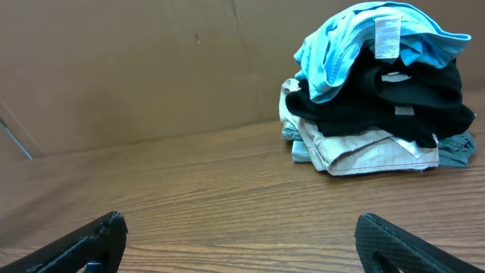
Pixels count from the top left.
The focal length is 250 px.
Q: How far from the tips of my gripper is the black garment seen at (359, 110)? In cm, please.
A: 30.1 cm away.
Q: How far from the tips of my gripper is the blue shirt seen at (327, 53)? In cm, please.
A: 30.5 cm away.
